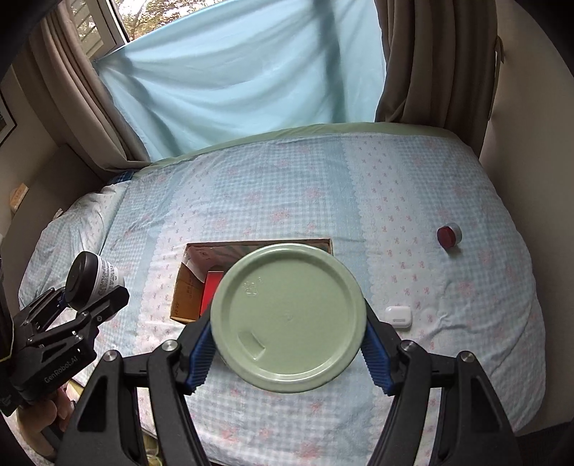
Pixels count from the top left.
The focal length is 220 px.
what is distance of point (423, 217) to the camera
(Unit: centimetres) That's 46.5 centimetres.
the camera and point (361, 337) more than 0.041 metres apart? Yes
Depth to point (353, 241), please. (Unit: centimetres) Looks like 48.0 centimetres.
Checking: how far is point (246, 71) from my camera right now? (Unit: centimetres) The camera is 70.5 centimetres from point (246, 71).
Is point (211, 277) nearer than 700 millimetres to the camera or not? Yes
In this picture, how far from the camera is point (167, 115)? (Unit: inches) Around 34.0 inches.
